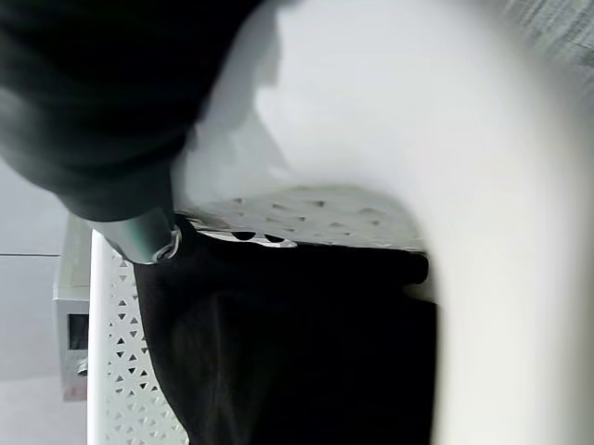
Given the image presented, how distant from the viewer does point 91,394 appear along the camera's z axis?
0.644 feet

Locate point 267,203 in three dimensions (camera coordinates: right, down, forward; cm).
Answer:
(-0.4, -0.9, 8.0)

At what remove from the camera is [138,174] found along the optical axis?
0.213ft

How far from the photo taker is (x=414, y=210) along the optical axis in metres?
0.070

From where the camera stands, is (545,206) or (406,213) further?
(406,213)

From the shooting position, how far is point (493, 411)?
7.1 centimetres

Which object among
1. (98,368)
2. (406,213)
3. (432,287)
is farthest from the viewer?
(98,368)

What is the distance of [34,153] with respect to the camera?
54 millimetres

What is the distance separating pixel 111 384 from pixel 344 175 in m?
0.220

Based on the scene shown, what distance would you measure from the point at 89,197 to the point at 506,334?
9.8 cm

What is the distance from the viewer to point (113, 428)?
0.198m

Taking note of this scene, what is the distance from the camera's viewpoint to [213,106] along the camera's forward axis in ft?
0.205

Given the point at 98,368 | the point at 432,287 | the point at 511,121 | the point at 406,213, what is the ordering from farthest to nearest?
the point at 98,368, the point at 432,287, the point at 406,213, the point at 511,121

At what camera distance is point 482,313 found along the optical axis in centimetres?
7.1

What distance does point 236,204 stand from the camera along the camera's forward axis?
82 mm

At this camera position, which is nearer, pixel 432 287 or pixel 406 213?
pixel 406 213

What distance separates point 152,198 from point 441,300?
0.083 metres

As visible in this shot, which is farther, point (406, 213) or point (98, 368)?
point (98, 368)

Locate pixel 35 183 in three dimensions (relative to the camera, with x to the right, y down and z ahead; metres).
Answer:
(-0.053, -0.011, 0.062)

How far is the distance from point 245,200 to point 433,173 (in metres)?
0.045

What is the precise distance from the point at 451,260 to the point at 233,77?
2.60 inches

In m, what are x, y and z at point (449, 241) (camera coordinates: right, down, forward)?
(0.040, 0.001, 0.071)
